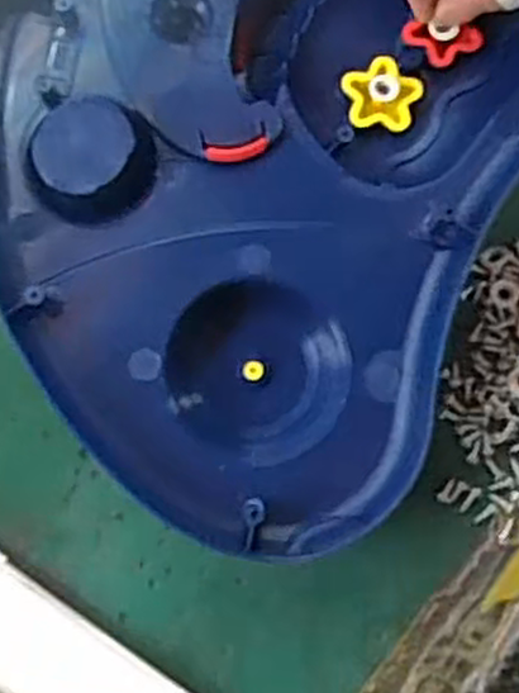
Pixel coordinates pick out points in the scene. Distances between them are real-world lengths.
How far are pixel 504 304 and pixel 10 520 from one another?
0.610 ft

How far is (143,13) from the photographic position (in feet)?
1.00

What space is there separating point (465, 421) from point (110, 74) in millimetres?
170

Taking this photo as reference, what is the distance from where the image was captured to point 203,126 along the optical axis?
30.1 centimetres

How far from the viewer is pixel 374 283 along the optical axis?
0.30 metres

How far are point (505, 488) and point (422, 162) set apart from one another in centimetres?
11.3

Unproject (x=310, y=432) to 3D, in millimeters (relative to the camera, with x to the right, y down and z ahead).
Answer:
(16, 26, 297)

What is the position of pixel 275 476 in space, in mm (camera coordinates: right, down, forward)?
(4, 39, 295)

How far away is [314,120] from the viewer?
0.32 m

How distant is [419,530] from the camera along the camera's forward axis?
0.33 metres

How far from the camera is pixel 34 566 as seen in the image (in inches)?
12.64

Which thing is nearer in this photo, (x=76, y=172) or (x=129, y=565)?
(x=76, y=172)

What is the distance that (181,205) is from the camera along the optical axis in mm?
302

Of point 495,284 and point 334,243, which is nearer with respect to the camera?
point 334,243

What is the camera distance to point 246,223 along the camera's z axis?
0.30 m

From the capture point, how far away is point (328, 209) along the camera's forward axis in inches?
11.98

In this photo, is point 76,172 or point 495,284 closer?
point 76,172

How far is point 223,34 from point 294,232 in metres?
0.07

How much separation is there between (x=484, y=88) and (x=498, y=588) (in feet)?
0.55

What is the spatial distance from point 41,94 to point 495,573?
0.22 m

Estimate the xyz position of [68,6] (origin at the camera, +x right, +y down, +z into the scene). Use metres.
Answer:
(-0.066, -0.117, 0.307)
